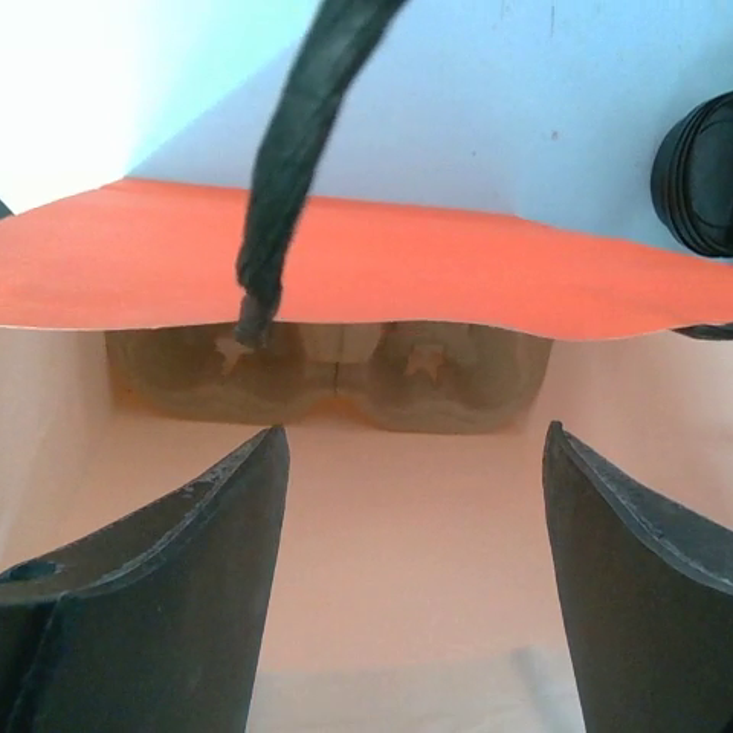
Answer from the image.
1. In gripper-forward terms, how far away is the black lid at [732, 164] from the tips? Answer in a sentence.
The approach depth from the fingertips to the black lid at [732, 164] is about 24.5 cm.
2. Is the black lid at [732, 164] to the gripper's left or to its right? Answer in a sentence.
With respect to the fingers, the black lid at [732, 164] is located on the right.
